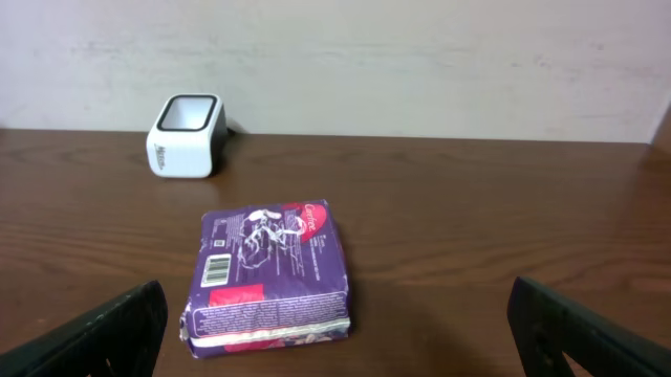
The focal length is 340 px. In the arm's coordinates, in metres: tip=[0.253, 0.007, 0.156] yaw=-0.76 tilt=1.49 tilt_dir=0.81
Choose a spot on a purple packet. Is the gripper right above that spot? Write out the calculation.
Purple packet: at (271, 274)
Where the gripper would land: below the image
Gap right in the image: about -0.045 m
Gap up in the image: about 0.111 m
Image right, in the arm's axes = (cos(yaw), sin(yaw)) = (cos(-0.76), sin(-0.76)) = (0.725, -0.689)
Image up, in the arm's axes = (-sin(yaw), cos(yaw)) = (0.689, 0.725)
Move = gap right * image right + gap up * image up = -0.045 * (0.725, -0.689) + 0.111 * (0.689, 0.725) = (0.044, 0.111) m
Goal = tip + move = (0.253, 0.007) + (0.044, 0.111) = (0.297, 0.118) m
Distance to move = sqrt(0.044^2 + 0.111^2) = 0.119 m
Lined up (within 0.02 m)? 0.119 >= 0.02, so no
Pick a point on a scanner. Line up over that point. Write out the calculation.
Scanner: at (188, 136)
Where the gripper would land: below the image
Gap right in the image: about -0.192 m
Gap up in the image: about 0.353 m
Image right, in the arm's axes = (cos(yaw), sin(yaw)) = (cos(-0.76), sin(-0.76)) = (0.725, -0.689)
Image up, in the arm's axes = (-sin(yaw), cos(yaw)) = (0.689, 0.725)
Move = gap right * image right + gap up * image up = -0.192 * (0.725, -0.689) + 0.353 * (0.689, 0.725) = (0.104, 0.388) m
Goal = tip + move = (0.253, 0.007) + (0.104, 0.388) = (0.357, 0.395) m
Distance to move = sqrt(0.104^2 + 0.388^2) = 0.402 m
Lined up to begin with (within 0.02 m)? 0.402 >= 0.02, so no
